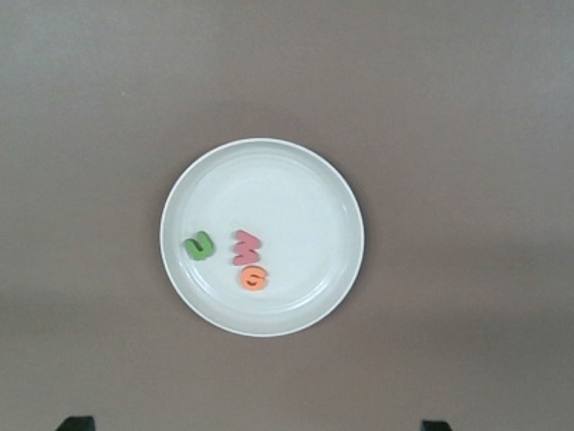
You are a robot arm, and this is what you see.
the beige plate width, estimated (mm) ... 201
measured depth of the beige plate (mm) ... 547
